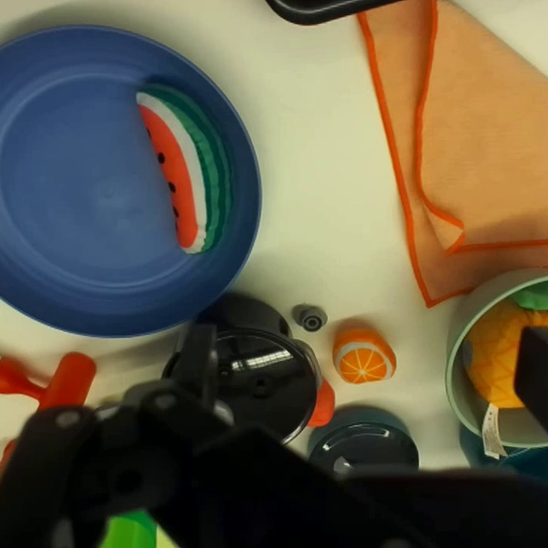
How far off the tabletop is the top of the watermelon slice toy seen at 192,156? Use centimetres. Its top is 5.7 centimetres up.
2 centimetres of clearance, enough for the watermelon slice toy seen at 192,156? No
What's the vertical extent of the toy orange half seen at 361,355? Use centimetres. It stands 4.4 centimetres high.
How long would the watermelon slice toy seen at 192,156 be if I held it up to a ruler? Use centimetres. Maybe 12.2 centimetres.
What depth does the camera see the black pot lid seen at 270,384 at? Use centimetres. That's 45.1 centimetres.
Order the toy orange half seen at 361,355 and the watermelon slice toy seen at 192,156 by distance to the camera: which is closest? That would be the watermelon slice toy.
